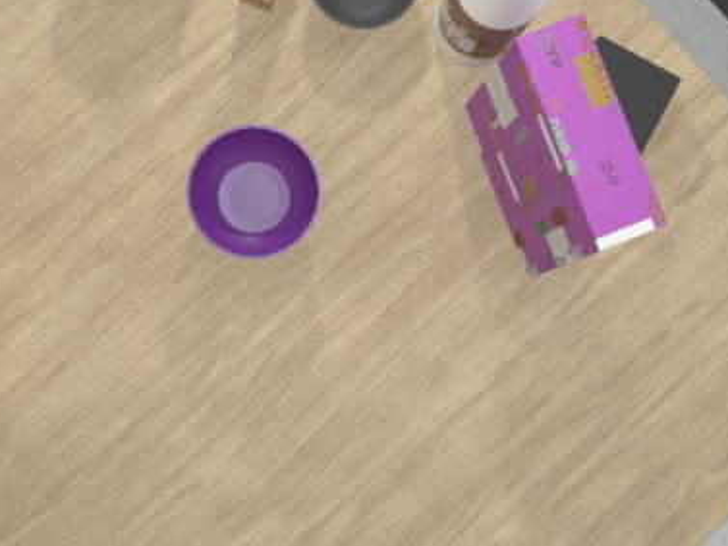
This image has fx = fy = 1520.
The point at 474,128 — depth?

Approx. 1.38m

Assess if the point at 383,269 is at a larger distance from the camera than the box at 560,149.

Yep

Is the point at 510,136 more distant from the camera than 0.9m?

Yep

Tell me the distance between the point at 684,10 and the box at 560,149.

Approx. 1.04m

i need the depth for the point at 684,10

Approx. 2.09m

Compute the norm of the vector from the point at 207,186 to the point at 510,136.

Approx. 0.29m

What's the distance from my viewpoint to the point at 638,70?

Approx. 1.39m

